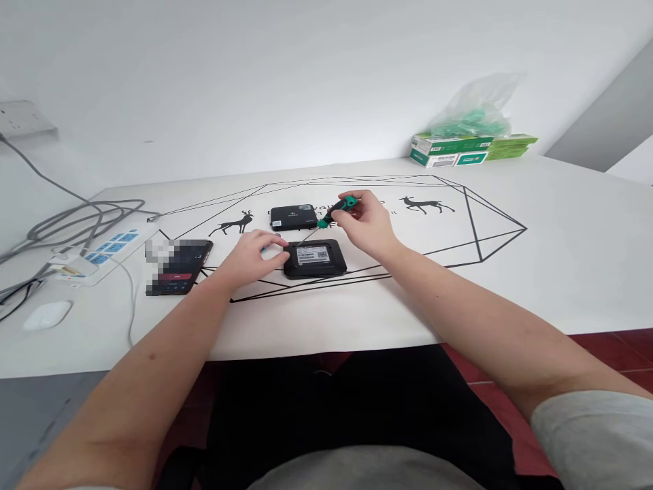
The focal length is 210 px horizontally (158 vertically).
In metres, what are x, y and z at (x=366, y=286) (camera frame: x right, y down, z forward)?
(0.062, 0.089, 0.366)

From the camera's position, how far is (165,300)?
12.86 inches

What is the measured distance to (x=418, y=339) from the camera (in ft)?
1.003

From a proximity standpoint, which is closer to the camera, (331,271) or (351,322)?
(351,322)

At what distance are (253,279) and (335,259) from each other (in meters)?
0.150

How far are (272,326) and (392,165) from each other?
0.777 metres

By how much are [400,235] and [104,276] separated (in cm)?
60.4

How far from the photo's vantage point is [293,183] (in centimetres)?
68.2

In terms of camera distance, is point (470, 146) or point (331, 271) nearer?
point (331, 271)

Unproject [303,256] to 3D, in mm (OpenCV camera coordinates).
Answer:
(-44, 28, 391)

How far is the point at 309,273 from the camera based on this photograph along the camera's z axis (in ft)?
1.212

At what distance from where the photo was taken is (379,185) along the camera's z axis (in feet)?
2.197

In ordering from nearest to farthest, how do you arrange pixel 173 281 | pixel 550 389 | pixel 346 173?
pixel 550 389
pixel 173 281
pixel 346 173

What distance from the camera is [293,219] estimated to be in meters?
0.489

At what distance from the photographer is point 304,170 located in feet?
2.623

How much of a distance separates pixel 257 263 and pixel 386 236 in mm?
195

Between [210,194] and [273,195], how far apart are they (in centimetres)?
21.4

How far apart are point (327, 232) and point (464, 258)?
0.254 meters

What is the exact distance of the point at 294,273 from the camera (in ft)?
1.204

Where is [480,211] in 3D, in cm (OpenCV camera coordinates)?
(34.8, -10.2, 55.8)

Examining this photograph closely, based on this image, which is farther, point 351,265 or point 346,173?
point 346,173

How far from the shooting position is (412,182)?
68.7 cm

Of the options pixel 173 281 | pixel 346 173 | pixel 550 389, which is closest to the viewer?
pixel 550 389
